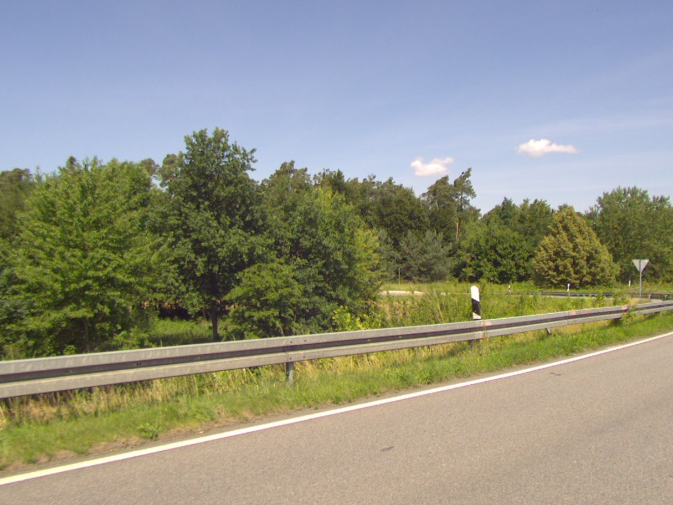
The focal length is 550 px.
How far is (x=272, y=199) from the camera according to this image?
95.8 feet

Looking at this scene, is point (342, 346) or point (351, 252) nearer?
point (342, 346)

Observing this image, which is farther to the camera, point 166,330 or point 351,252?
point 166,330

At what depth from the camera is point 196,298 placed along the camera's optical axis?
25403 mm

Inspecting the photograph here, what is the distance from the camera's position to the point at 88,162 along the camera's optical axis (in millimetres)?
22266

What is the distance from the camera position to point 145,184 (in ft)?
94.3

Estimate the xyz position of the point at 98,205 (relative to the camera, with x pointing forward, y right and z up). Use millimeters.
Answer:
(20457, -8999, 1712)

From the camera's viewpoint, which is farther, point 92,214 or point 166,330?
point 166,330

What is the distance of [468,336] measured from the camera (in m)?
9.13

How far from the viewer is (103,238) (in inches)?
775

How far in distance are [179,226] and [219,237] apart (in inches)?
146

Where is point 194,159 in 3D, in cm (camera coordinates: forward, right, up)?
(2553, -664, 416)

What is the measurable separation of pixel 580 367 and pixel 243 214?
20347 millimetres

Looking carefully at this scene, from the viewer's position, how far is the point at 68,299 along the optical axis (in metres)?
21.5

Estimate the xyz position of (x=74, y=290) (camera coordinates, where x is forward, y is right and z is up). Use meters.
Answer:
(20.25, -9.88, -1.39)

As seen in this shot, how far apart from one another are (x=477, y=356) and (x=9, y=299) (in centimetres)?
1735

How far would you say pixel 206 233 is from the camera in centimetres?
2376

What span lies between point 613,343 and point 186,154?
20623 millimetres

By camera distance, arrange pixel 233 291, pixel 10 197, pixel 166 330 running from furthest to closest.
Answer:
1. pixel 166 330
2. pixel 10 197
3. pixel 233 291

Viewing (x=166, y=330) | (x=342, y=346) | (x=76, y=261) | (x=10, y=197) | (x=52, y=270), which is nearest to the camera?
(x=342, y=346)

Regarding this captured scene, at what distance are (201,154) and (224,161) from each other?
124cm

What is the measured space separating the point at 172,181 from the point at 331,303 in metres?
9.69

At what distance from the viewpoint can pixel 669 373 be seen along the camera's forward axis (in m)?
8.58
